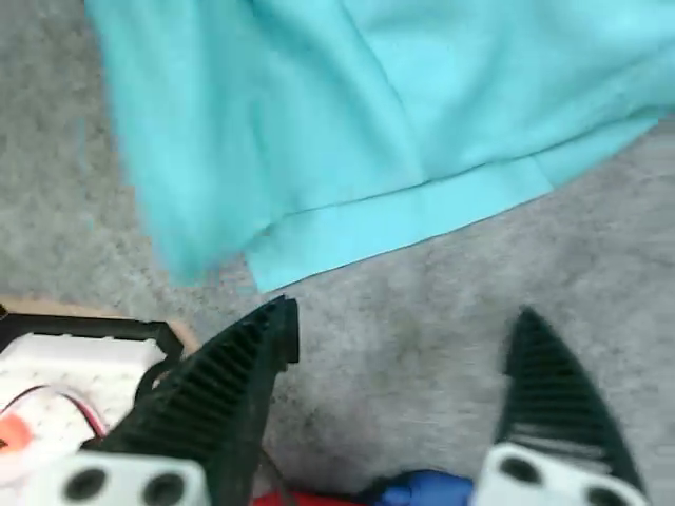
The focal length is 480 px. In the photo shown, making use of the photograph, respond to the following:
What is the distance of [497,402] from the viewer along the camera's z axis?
0.195 meters

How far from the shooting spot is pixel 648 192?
15.5 centimetres

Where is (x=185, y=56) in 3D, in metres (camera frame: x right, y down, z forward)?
(-0.038, -0.050, 0.126)

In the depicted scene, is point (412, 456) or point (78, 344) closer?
point (78, 344)

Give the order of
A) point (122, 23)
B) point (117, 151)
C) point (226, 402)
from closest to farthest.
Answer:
1. point (226, 402)
2. point (122, 23)
3. point (117, 151)

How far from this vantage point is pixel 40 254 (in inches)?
6.60

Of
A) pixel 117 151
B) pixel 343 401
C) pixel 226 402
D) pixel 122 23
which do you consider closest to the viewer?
pixel 226 402

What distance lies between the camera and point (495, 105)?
5.63 inches

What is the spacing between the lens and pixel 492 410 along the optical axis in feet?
0.648

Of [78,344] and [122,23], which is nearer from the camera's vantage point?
[122,23]

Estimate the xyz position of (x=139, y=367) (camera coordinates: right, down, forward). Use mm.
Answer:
(-67, 42, 168)

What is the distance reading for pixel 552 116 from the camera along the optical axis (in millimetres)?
144

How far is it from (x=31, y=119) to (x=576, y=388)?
16.4cm

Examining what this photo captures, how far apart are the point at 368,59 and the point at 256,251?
72 mm

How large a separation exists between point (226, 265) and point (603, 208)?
128 millimetres

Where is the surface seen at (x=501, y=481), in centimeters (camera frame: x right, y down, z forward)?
(2.6, 3.6, 7.4)

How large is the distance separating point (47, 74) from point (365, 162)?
0.098m

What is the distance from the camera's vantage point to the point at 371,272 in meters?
0.170

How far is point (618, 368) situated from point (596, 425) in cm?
11.9

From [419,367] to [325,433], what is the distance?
0.052 m

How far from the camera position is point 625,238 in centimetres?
16.2

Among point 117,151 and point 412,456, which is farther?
point 412,456

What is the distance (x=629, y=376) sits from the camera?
189 mm
